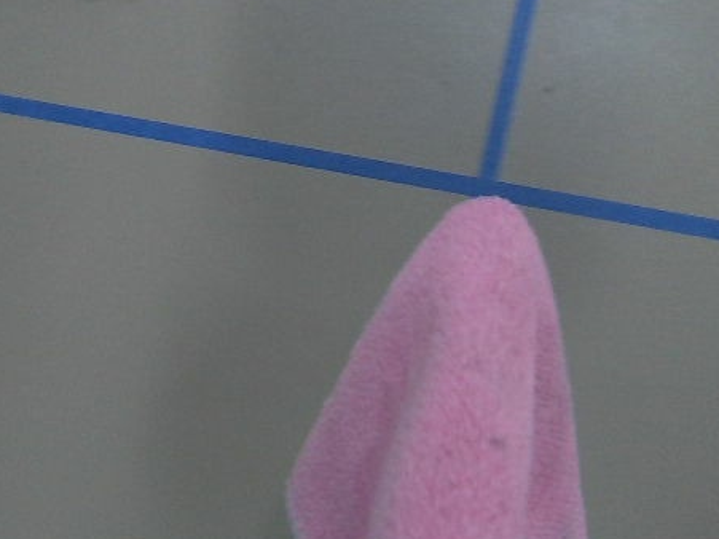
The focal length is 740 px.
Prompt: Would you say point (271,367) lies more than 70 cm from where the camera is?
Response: No

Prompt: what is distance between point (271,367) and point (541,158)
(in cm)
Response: 17.8

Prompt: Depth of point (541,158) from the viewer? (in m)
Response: 0.383

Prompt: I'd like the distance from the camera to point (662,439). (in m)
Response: 0.370

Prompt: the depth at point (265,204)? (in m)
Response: 0.394

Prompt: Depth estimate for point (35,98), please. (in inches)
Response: 16.1

